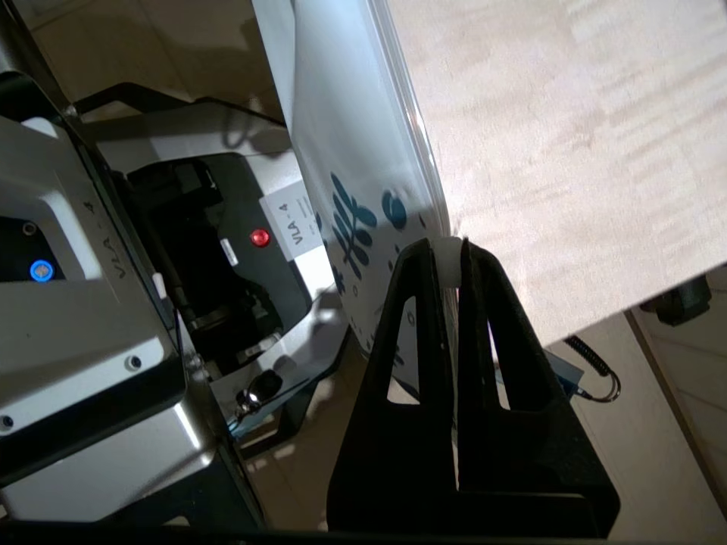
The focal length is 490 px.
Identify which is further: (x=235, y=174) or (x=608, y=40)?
(x=235, y=174)

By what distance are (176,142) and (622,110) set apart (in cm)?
67.5

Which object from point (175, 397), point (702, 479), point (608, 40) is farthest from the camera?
point (702, 479)

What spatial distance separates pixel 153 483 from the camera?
36.9 centimetres

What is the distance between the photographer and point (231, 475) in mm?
379

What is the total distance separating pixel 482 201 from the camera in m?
0.229

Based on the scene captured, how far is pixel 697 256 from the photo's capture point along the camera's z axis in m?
0.228

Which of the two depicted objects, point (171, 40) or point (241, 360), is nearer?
point (241, 360)

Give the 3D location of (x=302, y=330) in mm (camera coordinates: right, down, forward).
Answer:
(-91, 89, 759)

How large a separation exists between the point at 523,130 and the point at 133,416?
334mm

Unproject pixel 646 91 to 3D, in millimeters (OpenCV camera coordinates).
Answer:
(138, -88, 225)

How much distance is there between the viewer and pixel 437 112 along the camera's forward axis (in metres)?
0.228

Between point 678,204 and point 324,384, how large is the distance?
878 millimetres

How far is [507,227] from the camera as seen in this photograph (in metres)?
0.229

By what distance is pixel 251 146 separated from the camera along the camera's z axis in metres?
0.748

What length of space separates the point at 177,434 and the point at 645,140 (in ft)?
1.179

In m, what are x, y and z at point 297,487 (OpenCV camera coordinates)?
(-0.138, 0.461, 1.053)

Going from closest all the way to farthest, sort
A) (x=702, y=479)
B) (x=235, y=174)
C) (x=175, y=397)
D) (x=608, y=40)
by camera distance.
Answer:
(x=608, y=40) < (x=175, y=397) < (x=235, y=174) < (x=702, y=479)

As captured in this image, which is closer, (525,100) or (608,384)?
(525,100)

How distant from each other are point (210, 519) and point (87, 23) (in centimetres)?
104.1

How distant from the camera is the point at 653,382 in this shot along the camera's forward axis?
993 millimetres

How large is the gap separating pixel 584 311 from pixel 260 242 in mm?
586

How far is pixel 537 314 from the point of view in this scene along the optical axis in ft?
0.756
